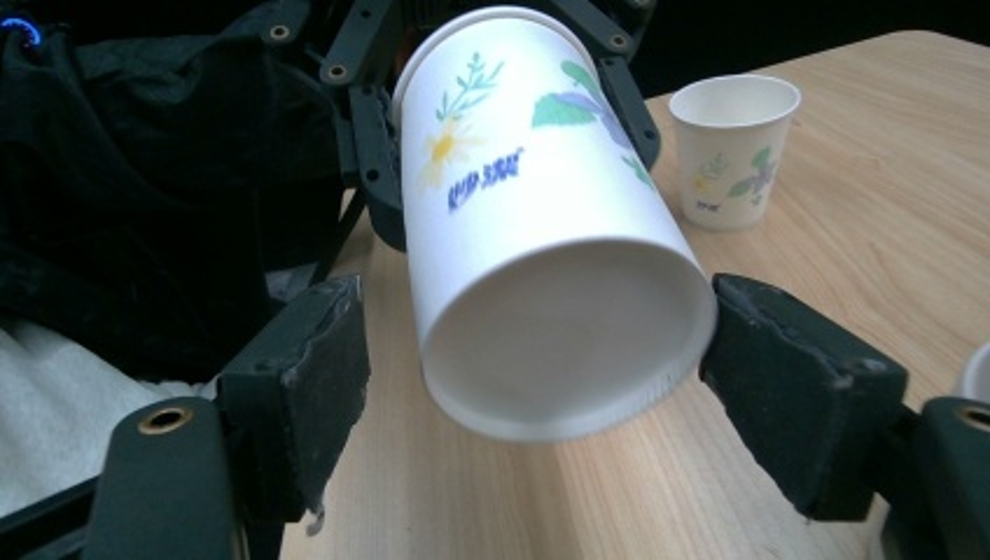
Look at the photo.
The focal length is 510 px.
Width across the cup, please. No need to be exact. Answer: The real width of the cup is roughly 5 centimeters.
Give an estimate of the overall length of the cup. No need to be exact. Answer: End to end, the cup spans about 9 centimeters.
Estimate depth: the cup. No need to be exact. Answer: From the lens, the cup is about 9 centimeters away.
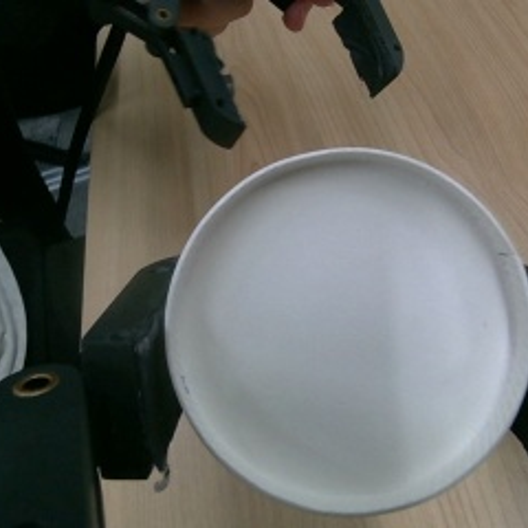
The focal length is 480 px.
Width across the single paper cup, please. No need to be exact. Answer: The real width of the single paper cup is roughly 6 centimeters.
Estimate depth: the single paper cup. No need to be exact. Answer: From the lens, the single paper cup is about 8 centimeters away.
